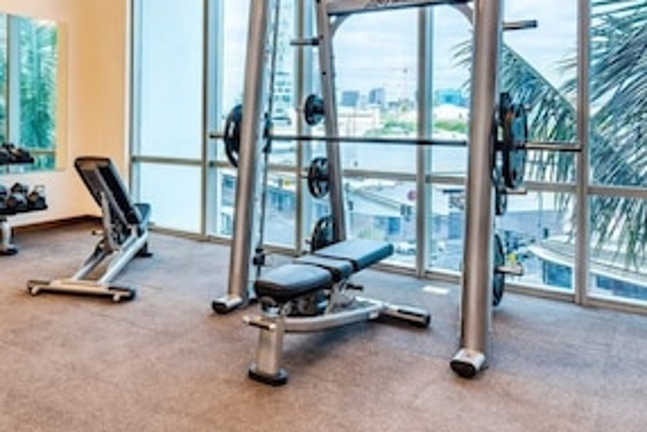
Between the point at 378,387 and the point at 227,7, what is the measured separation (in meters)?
4.09

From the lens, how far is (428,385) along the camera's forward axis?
125 inches

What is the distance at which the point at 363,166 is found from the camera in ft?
17.2

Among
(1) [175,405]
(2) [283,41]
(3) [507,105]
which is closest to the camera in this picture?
(1) [175,405]

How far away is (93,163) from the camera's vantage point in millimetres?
4297

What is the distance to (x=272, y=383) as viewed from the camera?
9.97ft

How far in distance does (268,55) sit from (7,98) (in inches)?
139

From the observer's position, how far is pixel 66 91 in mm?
6467

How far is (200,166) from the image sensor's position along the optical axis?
611 centimetres

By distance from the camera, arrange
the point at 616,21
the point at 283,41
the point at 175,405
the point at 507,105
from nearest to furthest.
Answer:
the point at 175,405, the point at 507,105, the point at 616,21, the point at 283,41

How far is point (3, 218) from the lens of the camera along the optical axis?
16.9ft

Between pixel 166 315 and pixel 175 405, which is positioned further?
pixel 166 315

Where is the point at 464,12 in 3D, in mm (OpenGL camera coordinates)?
(801, 1200, -3639)

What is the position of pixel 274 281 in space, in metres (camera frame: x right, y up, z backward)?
(-0.27, -0.31, -3.18)

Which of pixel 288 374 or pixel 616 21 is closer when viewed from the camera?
pixel 288 374

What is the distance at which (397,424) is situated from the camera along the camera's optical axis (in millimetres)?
2772

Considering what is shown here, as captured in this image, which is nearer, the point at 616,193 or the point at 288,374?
the point at 288,374

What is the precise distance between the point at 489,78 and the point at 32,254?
4.10 m

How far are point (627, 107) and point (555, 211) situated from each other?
84cm

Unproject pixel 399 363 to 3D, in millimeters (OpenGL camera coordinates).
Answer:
(349, -718, -3434)

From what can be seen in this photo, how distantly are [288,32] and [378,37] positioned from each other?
0.83 metres

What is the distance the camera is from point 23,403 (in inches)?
103

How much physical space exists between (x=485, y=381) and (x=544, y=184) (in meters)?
1.90
